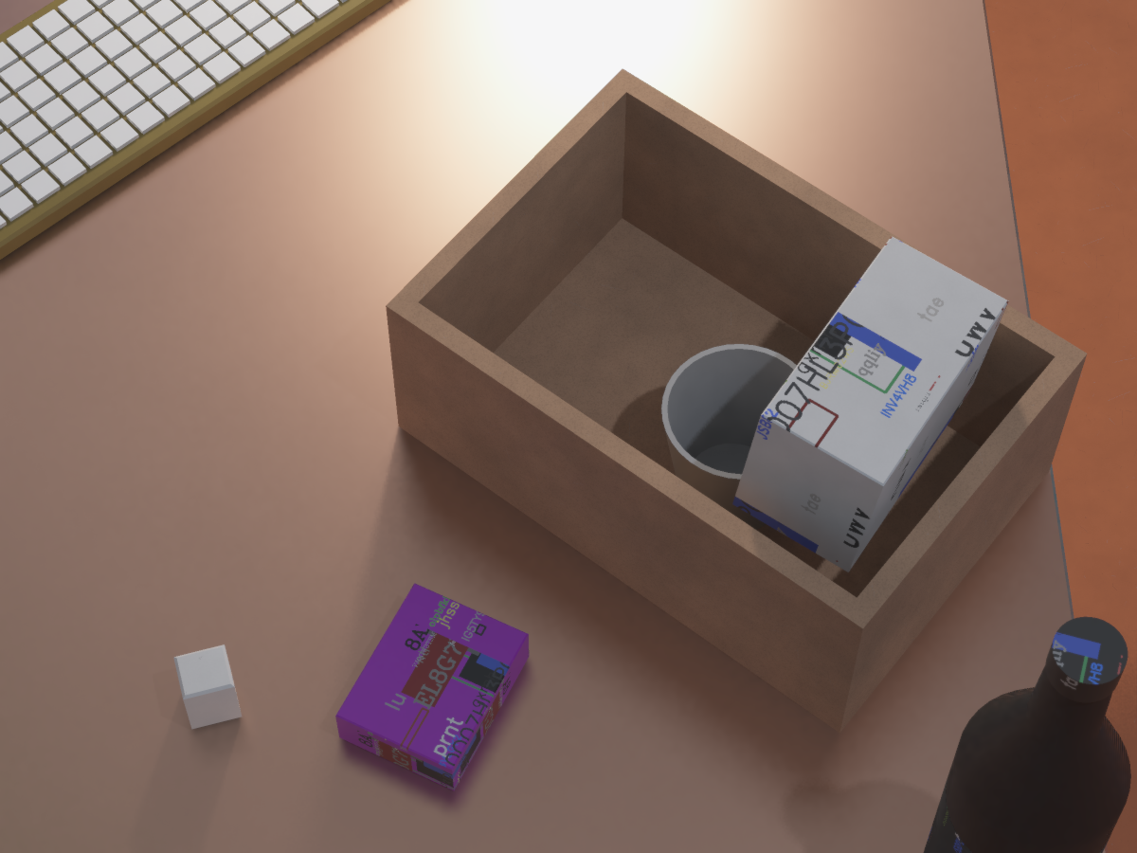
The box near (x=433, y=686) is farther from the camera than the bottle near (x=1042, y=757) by 0.8 feet.
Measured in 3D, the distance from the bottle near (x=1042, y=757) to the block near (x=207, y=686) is 1.5 feet.
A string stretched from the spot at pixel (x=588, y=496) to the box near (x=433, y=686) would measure 0.4 feet.
